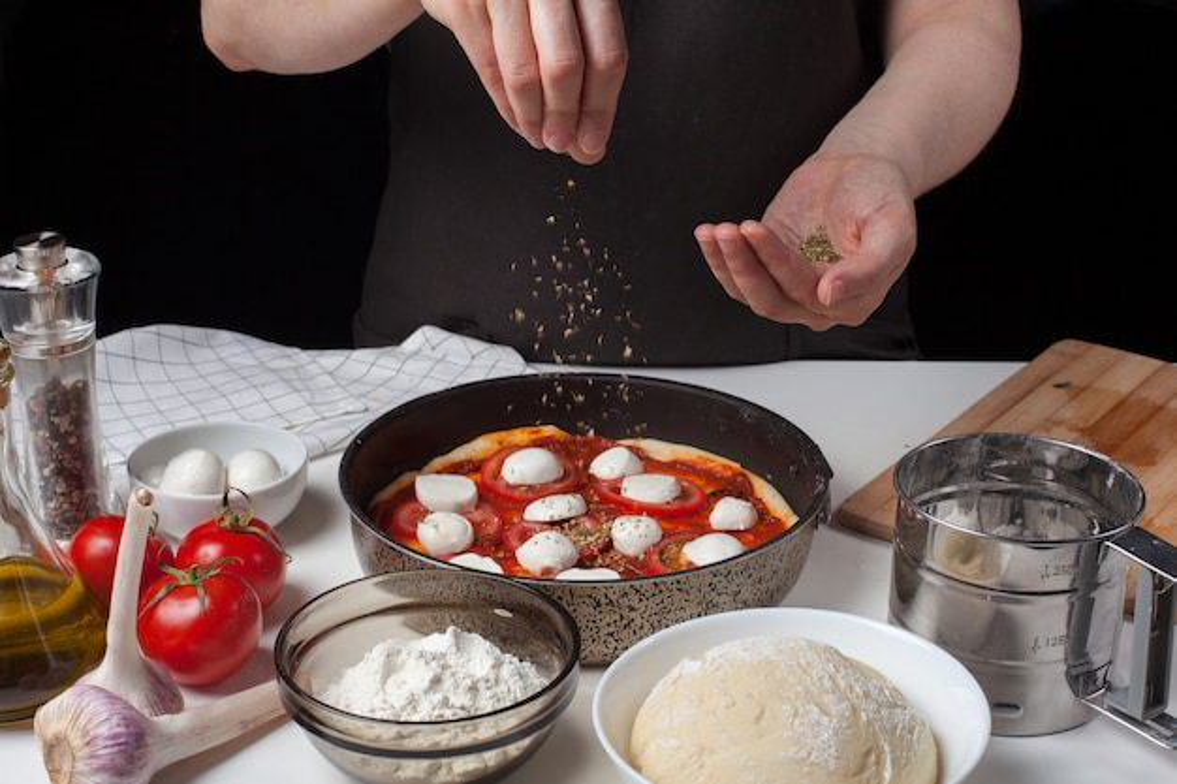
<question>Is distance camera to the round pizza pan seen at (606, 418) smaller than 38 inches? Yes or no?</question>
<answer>No.</answer>
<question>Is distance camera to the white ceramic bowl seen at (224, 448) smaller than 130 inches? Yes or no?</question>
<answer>Yes.</answer>
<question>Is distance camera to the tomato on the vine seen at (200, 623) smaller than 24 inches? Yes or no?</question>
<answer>No.</answer>
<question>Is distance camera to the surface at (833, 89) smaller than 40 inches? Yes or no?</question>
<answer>No.</answer>
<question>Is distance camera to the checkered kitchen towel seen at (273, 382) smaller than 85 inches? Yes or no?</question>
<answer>Yes.</answer>
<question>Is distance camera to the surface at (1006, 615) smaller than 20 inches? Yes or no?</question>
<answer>No.</answer>
